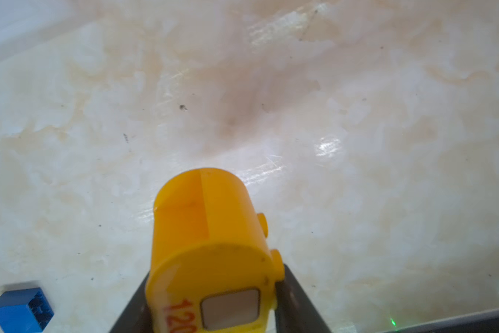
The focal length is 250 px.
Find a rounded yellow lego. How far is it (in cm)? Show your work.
Location: (217, 270)
Opposite edges: (151, 261), (283, 274)
Apparent span = sqrt((283 - 151)^2 + (274 - 261)^2) = 133 px
True span ≈ 3.9 cm
Depth = focal length * true span / apparent span = 250 * 3.9 / 133 = 7.3 cm
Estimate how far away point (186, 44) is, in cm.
14.9
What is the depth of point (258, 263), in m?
0.07
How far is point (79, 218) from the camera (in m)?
0.20
